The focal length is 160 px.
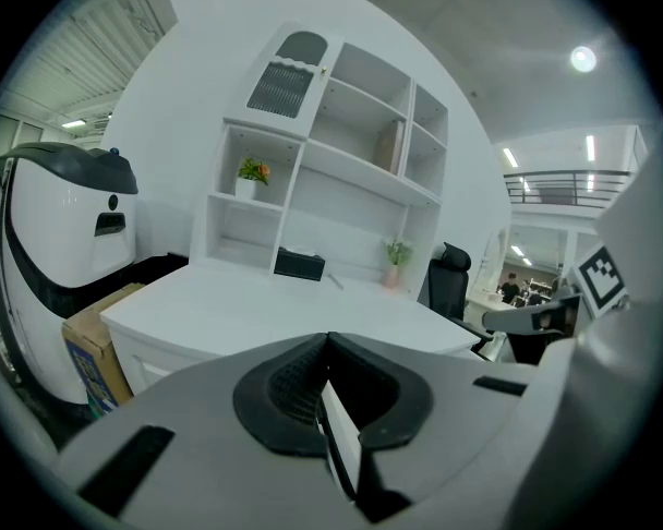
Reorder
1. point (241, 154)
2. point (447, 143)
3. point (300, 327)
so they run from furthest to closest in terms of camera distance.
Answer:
point (447, 143) → point (241, 154) → point (300, 327)

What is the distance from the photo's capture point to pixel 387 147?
62.8 centimetres

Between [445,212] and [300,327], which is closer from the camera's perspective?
[300,327]

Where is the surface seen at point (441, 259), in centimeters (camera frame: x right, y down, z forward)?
(79.5, -3.7, 106.8)

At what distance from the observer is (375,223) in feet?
2.92

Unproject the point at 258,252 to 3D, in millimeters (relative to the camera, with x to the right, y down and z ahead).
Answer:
(-344, -58, 737)

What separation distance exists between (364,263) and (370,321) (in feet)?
1.68

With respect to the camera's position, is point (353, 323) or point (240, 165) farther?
point (240, 165)

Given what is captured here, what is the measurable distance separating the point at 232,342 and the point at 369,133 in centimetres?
105.1

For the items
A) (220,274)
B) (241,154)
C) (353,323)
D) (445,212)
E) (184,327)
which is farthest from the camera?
(445,212)

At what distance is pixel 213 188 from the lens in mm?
446

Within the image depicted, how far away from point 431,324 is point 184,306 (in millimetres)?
703

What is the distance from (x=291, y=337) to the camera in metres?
0.29

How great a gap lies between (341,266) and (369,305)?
0.35 meters

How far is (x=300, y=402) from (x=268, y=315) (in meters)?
0.29

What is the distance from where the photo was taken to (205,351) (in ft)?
0.62

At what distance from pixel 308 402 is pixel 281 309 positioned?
1.073ft

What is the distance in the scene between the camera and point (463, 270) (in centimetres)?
111.3

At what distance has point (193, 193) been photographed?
23.45 inches

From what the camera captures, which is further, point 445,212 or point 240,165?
point 445,212

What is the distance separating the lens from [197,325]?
228 mm

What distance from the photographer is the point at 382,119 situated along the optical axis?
600 millimetres

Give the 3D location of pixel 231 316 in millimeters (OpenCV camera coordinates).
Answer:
(-197, 105, 290)
